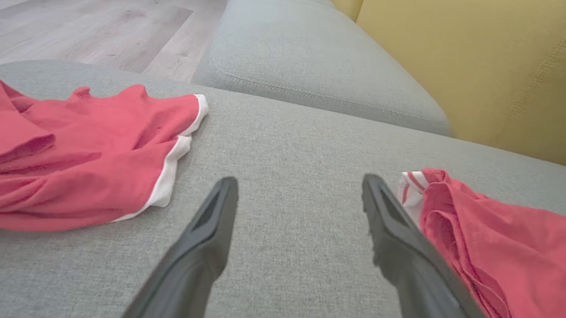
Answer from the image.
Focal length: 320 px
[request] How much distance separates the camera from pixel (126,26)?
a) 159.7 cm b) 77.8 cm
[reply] a) 159.7 cm
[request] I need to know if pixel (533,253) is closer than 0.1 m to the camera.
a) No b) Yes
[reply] a) No
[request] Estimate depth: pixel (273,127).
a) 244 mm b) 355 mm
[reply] b) 355 mm
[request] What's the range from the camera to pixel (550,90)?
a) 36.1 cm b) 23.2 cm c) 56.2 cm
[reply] c) 56.2 cm
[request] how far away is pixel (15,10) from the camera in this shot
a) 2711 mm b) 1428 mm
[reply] b) 1428 mm
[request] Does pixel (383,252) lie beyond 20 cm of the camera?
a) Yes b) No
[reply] b) No
